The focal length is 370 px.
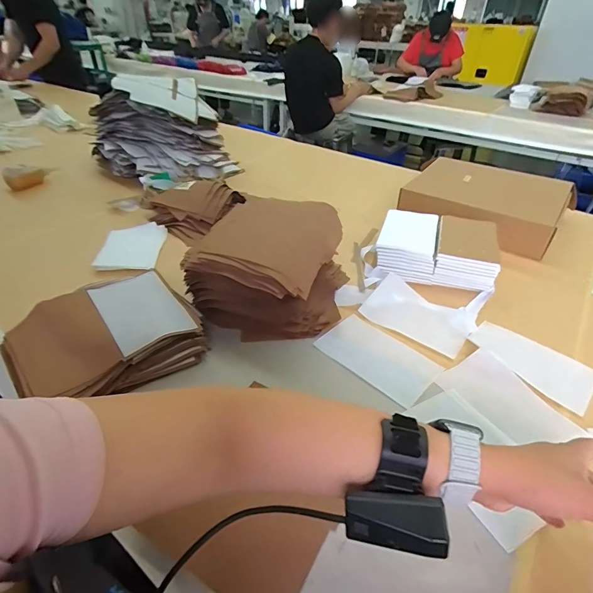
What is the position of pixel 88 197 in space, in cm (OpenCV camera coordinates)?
(-58.8, -28.0, 104.7)

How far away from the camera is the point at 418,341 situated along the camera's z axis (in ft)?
2.068

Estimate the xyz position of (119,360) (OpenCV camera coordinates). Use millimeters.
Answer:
(-243, 87, 508)

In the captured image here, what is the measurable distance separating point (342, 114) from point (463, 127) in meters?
0.764

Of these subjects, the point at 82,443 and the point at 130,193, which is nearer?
the point at 82,443

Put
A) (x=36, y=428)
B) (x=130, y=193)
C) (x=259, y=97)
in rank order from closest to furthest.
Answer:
(x=36, y=428), (x=130, y=193), (x=259, y=97)

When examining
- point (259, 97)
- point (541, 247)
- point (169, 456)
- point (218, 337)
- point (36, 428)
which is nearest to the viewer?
point (36, 428)

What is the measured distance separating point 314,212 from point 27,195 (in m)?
0.886

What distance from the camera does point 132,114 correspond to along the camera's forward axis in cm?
109.9

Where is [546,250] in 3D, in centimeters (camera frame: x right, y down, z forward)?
(55.2, -10.2, 81.8)

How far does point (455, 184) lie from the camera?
993 mm

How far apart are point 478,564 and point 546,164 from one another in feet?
7.778

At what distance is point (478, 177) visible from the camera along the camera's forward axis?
974 mm

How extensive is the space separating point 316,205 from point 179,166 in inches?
23.25

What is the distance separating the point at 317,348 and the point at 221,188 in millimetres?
505

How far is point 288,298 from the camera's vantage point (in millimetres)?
608

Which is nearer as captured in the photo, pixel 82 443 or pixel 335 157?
pixel 82 443

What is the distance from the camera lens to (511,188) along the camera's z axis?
3.114 ft

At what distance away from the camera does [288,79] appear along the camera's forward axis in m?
2.414

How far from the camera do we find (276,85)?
2.513 m

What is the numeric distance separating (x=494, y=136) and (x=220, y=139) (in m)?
1.832

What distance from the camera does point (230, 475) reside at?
0.287 m

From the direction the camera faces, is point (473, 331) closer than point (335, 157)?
Yes
